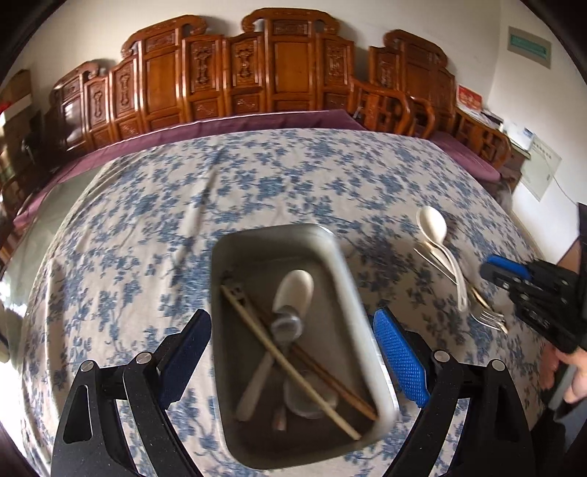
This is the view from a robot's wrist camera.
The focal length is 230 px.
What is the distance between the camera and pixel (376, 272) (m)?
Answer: 0.262 m
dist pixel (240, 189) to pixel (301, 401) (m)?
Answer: 0.319 m
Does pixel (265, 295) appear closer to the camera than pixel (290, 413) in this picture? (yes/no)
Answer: No
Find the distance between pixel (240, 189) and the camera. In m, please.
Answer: 0.361 m
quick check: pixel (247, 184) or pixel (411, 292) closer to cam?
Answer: Pixel (411, 292)
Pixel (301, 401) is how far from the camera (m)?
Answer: 0.157 m
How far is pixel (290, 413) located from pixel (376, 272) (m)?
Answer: 0.185 m
